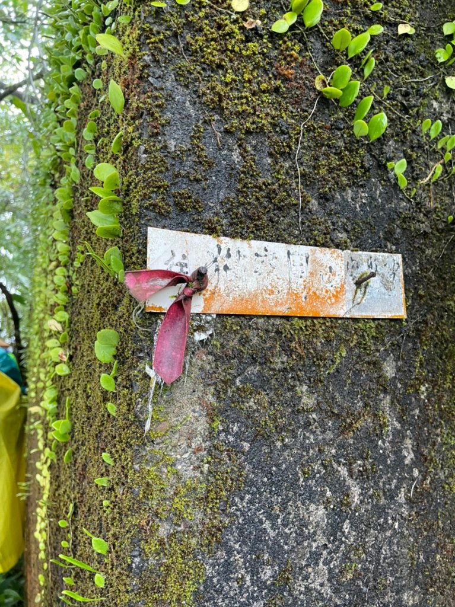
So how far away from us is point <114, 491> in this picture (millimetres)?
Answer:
367
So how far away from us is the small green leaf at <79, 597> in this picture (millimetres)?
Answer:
372
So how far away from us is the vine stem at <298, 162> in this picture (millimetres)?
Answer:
404
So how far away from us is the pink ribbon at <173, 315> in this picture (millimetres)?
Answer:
356
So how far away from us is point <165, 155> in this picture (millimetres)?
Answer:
368
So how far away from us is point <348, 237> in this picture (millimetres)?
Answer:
423
